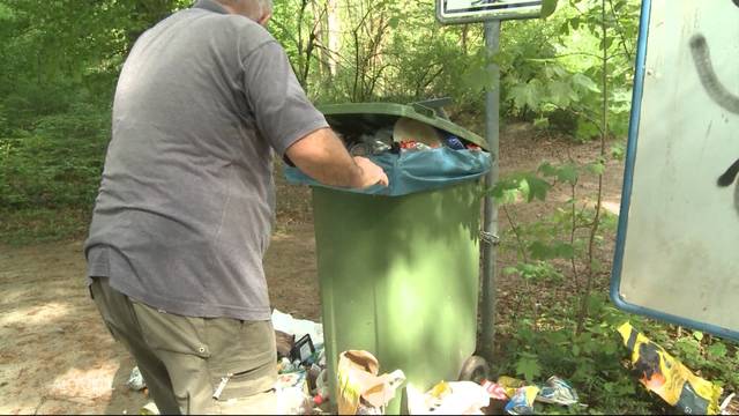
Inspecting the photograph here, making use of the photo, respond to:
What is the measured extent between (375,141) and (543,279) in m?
2.58

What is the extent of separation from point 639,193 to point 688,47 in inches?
24.1

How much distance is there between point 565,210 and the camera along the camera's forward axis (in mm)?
3205

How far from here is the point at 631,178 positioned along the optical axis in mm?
2568

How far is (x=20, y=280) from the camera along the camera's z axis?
5148 mm

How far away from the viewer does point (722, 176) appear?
2383 mm

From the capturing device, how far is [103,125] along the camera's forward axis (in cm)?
688

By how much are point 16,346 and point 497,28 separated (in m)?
3.43

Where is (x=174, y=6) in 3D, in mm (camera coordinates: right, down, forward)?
(-2209, -2287, 6844)

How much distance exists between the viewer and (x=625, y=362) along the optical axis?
3.03m

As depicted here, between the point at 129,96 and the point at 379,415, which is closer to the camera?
the point at 129,96

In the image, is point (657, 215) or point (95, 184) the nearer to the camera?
point (657, 215)

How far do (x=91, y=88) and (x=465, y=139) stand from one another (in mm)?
5760

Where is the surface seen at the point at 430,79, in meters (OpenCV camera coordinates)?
(0.89, -1.88, 8.80)

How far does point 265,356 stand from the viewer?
6.54 feet

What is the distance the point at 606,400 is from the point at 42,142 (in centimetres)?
648

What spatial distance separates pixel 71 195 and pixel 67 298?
3.12 metres

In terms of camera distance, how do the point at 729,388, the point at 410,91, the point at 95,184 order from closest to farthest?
the point at 729,388
the point at 95,184
the point at 410,91

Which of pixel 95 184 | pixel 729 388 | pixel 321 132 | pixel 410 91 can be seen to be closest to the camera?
pixel 321 132

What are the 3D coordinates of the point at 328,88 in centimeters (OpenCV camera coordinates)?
(-57, -167, 841)

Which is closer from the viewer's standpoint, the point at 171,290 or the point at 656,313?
the point at 171,290

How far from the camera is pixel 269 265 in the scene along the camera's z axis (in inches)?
214

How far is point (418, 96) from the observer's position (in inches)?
347
